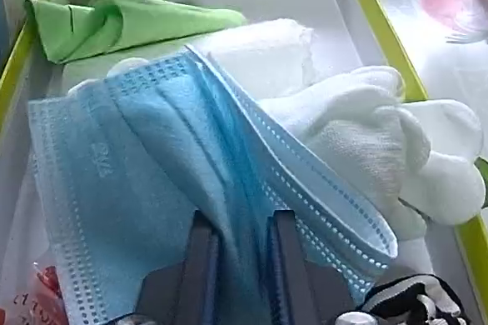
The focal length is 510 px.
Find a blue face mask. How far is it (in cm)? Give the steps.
Pixel: (156, 142)
Edges: (55, 259), (327, 168)
Span in the image = sqrt((327 - 55)^2 + (259 - 168)^2) = 287 px
Real span: about 7.1 cm
Depth = focal length * real span / span in the image = 510 * 7.1 / 287 = 12.6 cm
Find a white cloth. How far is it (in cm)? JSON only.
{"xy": [410, 157], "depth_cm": 14.1}
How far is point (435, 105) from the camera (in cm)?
15.0
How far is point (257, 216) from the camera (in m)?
0.118
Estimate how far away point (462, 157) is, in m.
0.141
